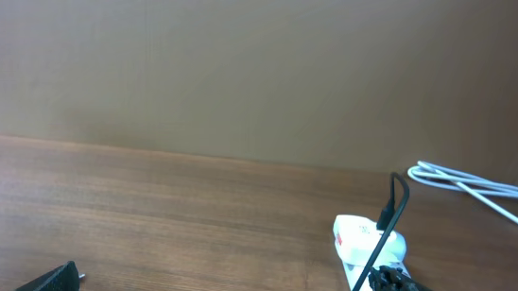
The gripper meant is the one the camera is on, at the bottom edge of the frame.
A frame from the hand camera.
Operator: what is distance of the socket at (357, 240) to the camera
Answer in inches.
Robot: 13.1 inches
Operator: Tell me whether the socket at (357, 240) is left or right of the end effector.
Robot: right
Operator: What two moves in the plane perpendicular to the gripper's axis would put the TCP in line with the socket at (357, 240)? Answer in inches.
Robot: right: 5.6 inches; down: 5.4 inches
